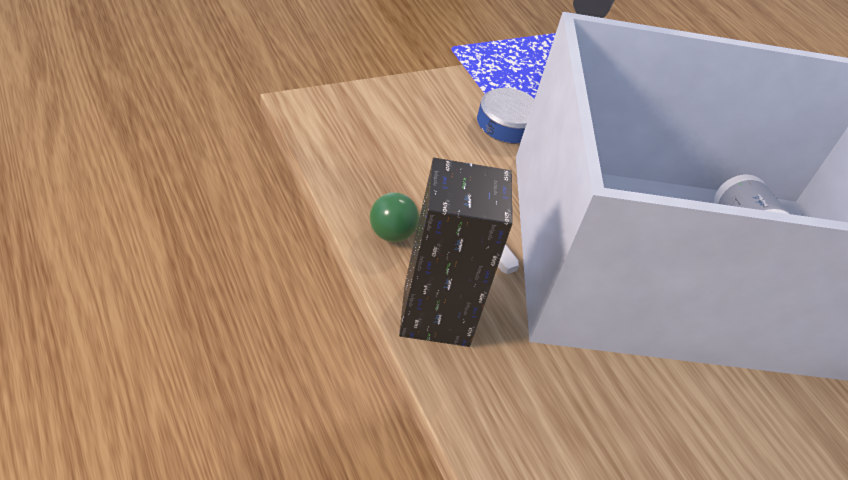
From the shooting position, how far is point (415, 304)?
31.51 inches

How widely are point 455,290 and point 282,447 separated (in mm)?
770

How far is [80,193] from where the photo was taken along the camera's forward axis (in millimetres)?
1751

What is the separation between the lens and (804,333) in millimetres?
839

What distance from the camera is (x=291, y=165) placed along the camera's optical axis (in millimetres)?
1016

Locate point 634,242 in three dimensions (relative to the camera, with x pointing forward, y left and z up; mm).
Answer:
(748, -195, -2)

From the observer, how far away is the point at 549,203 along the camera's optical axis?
2.809ft

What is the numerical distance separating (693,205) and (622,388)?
0.23m

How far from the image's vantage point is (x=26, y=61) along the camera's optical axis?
2.02m

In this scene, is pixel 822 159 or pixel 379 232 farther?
pixel 822 159

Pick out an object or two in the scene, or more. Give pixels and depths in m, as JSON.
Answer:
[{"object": "box", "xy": [456, 251], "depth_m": 0.741}, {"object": "can", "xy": [505, 114], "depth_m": 1.071}]

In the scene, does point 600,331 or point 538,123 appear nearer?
point 600,331

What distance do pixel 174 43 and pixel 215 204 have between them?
61.8 cm

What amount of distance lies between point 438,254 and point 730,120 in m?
0.47

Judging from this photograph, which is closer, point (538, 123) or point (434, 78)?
point (538, 123)

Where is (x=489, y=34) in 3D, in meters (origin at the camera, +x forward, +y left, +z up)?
(2.446, -0.198, 0.622)

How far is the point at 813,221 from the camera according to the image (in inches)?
28.71

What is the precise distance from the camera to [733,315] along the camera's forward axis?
0.82 metres
